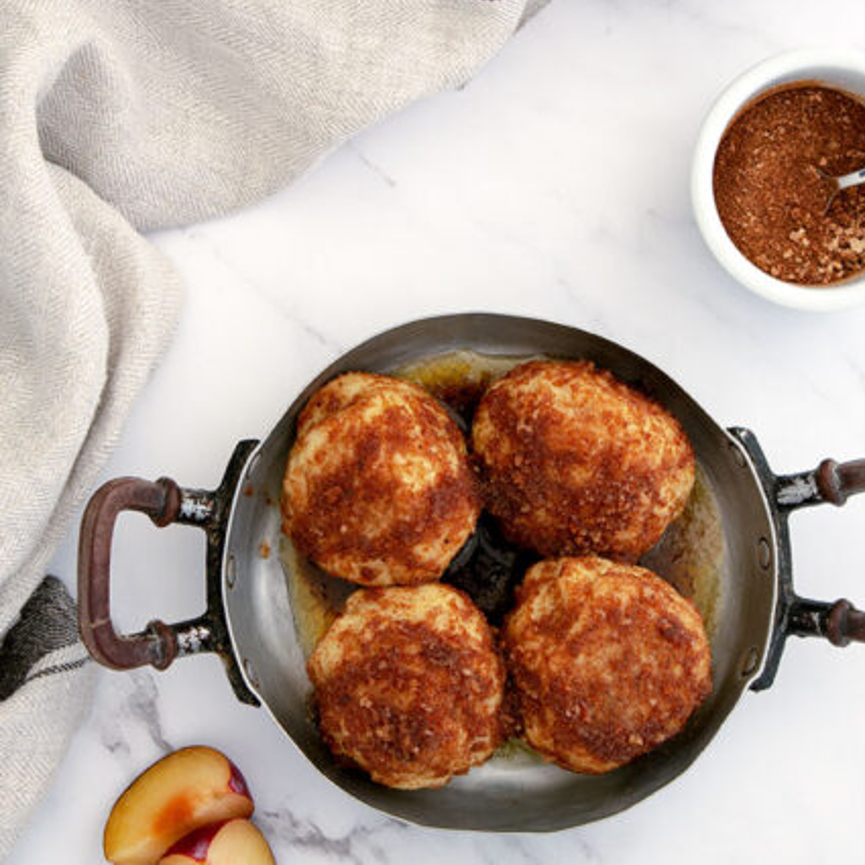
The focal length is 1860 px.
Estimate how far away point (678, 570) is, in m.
0.642
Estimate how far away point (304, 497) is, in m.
0.595
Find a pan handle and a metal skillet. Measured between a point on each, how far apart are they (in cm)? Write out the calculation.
Pan handle: at (161, 515), depth: about 58.9 cm
Metal skillet: at (501, 778), depth: about 64.1 cm
Gap in the image plane: about 14.3 cm
Depth gap = 64.1 - 58.9 = 5.2 cm
Total distance = sqrt(gap in the image plane^2 + depth gap^2) = sqrt(14.3^2 + 5.2^2) = 15.2 cm
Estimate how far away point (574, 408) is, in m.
0.595
